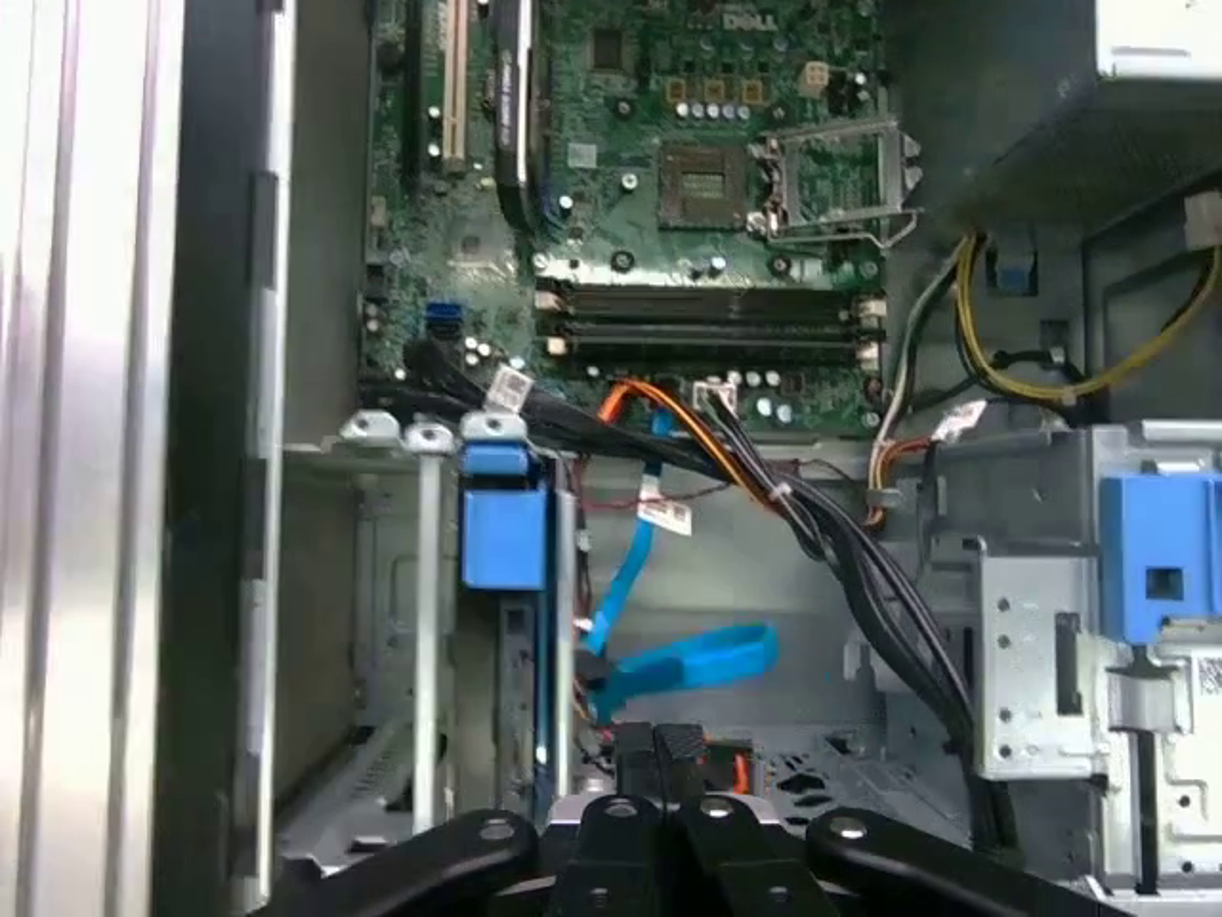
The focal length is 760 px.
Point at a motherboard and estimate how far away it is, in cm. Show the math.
Position in the image: (655, 190)
Opposite edges: (371, 198), (913, 221)
Size in the image = √((913 - 371)² + (221 - 198)²) = 542 px
Physical size ≈ 24.8 cm
Depth = focal length · physical size / size in the image = 760 · 24.8 / 542 = 34.8 cm
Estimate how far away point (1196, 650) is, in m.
0.21
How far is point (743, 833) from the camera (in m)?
0.11
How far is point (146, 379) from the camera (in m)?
0.37
